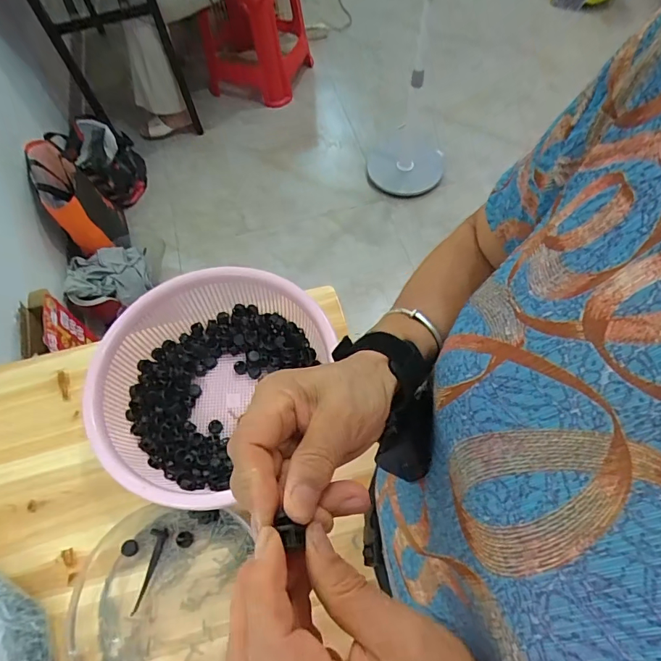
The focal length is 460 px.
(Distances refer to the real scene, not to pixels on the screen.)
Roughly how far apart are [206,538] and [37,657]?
0.19m

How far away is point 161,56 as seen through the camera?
7.252 feet

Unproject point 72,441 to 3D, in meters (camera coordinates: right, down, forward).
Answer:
(-0.331, 0.143, 0.587)

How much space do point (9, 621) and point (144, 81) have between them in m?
2.62

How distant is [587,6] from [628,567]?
282.2cm

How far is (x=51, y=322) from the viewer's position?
1206 mm

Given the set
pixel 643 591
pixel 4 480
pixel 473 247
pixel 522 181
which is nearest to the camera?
pixel 643 591

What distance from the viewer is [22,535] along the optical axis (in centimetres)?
54.0

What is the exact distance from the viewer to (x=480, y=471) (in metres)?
0.22

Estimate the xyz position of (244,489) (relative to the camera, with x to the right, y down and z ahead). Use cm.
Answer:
(-4.1, 7.6, 21.8)

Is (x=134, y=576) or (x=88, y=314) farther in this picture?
(x=88, y=314)

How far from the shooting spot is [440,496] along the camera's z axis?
0.27 metres

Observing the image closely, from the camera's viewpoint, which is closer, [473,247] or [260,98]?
[473,247]

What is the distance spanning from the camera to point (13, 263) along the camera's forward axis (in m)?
1.74

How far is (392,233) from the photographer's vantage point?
1734 millimetres

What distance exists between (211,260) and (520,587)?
184.4cm

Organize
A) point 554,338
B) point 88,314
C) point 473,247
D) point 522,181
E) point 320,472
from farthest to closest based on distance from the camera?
point 88,314 > point 473,247 > point 522,181 > point 320,472 > point 554,338

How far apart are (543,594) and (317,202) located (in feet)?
6.05

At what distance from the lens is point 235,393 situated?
607mm

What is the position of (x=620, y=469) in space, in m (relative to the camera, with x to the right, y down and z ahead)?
(0.104, 0.050, 0.164)

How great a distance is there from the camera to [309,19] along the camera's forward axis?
7.376ft

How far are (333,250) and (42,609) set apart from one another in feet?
4.65

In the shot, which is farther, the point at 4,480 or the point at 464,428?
the point at 4,480
